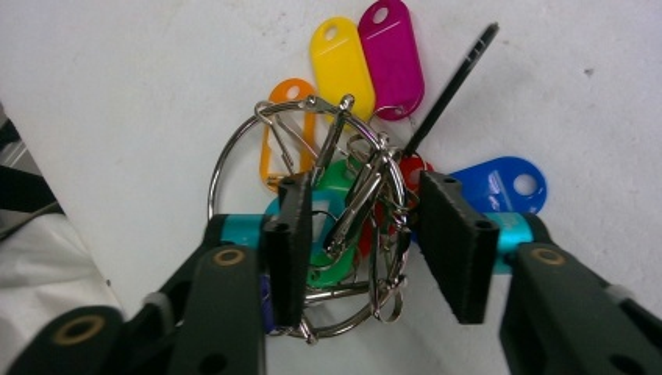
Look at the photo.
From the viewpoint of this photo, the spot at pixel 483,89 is 118 millimetres away.
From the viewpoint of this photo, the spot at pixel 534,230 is 77 millimetres away.
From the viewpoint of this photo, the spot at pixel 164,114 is 167 millimetres away.
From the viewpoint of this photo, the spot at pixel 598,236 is 103 millimetres away.
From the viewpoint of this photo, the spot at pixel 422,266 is 122 millimetres away.
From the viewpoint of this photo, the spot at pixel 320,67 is 135 millimetres away.
